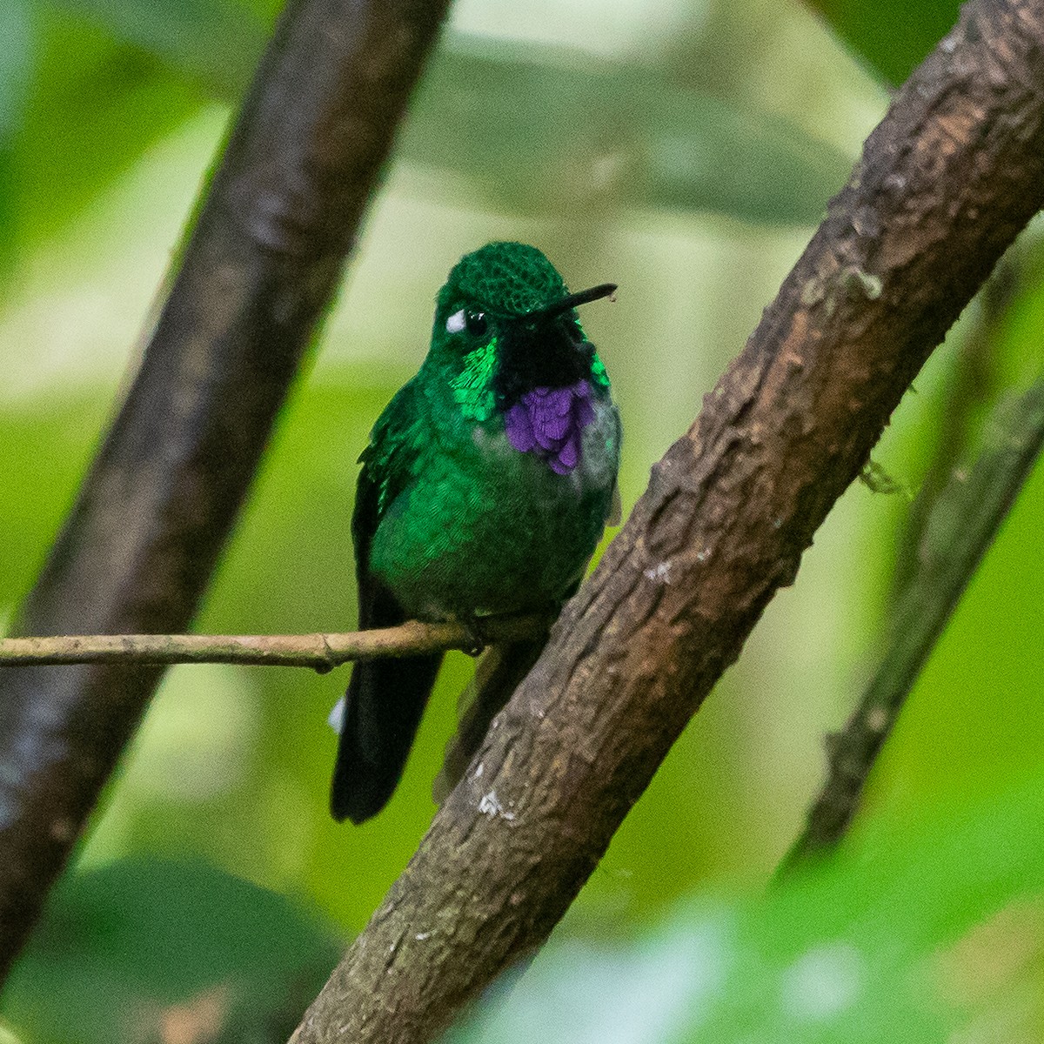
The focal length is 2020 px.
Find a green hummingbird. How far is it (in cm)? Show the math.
Location: (476, 501)
Opposite edges: (371, 814), (547, 259)
Apparent span = √((547 - 371)² + (814 - 259)²) = 582 px
Real span ≈ 7.4 cm
Distance = focal length × real span / apparent span = 2020 × 7.4 / 582 = 25.7 cm
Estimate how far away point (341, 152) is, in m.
0.280
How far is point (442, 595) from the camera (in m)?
0.261
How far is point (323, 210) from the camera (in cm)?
27.9
